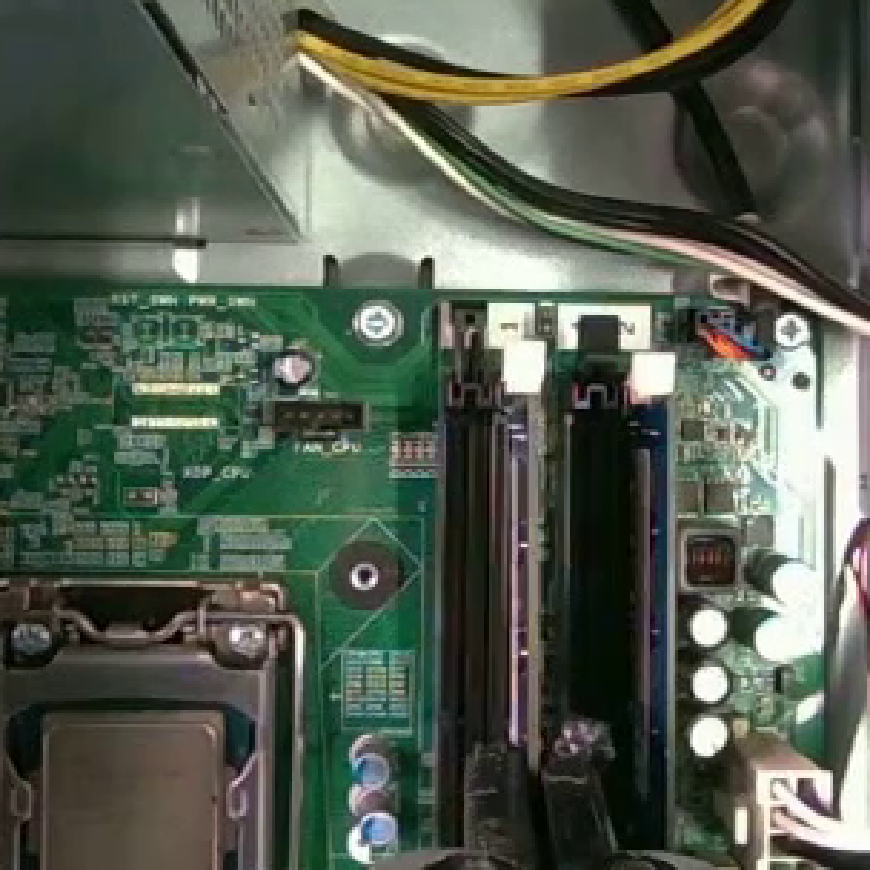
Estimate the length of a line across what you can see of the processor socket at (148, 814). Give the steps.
Actual span ≈ 3.1 cm
Edge pixels: (32, 814), (224, 814)
Apparent span = 224 - 32 = 192 px
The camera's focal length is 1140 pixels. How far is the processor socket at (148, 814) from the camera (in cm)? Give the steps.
Depth = focal length · actual span / apparent span = 1140 · 3.1 / 192 = 18.4 cm
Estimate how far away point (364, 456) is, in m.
0.197
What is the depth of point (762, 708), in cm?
19.1
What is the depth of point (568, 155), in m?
0.210
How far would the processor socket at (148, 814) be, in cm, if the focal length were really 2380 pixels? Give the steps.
Depth = focal length · actual span / apparent span = 2380 · 3.1 / 192 = 38.4 cm
